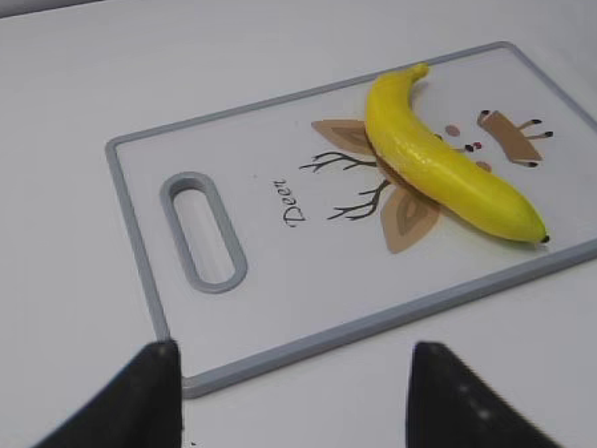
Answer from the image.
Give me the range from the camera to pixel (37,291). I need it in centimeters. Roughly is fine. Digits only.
42
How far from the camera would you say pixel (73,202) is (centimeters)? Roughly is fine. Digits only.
47
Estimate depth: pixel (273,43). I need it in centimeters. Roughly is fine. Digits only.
60
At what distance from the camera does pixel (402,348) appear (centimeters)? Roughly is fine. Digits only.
40
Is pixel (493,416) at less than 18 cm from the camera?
Yes.
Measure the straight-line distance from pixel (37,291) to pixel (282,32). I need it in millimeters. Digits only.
330
